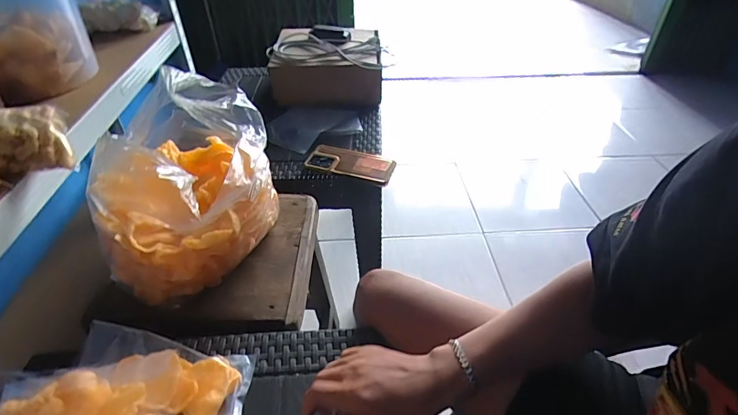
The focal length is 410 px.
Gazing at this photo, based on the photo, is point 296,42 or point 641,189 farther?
point 641,189

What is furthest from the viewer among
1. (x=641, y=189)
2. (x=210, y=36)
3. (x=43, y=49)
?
(x=210, y=36)

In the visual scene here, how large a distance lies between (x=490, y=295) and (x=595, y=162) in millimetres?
1253

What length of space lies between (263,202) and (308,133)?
0.36 m

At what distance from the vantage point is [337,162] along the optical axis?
811 millimetres

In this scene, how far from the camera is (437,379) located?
394 millimetres

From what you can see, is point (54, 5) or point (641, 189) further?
point (641, 189)

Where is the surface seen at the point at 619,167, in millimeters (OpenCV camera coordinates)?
(974, -155, 1614)

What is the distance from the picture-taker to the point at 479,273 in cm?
122.8

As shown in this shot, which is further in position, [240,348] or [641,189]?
[641,189]

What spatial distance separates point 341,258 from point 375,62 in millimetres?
564

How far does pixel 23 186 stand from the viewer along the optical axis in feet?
1.70

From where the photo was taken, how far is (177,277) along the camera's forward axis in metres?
0.53

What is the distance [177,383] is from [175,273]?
13.8 cm

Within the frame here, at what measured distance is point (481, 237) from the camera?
1294 millimetres

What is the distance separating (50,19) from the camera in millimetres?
671

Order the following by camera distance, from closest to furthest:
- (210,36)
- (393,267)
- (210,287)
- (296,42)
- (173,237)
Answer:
(173,237) < (210,287) < (296,42) < (393,267) < (210,36)

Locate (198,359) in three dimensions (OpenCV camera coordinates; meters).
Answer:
(-0.192, 0.172, 0.467)

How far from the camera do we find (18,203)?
517 millimetres

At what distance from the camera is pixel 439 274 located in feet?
4.03

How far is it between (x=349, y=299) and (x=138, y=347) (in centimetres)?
67.9

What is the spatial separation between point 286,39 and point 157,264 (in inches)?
27.11

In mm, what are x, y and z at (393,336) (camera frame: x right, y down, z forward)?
(32, 164, 526)
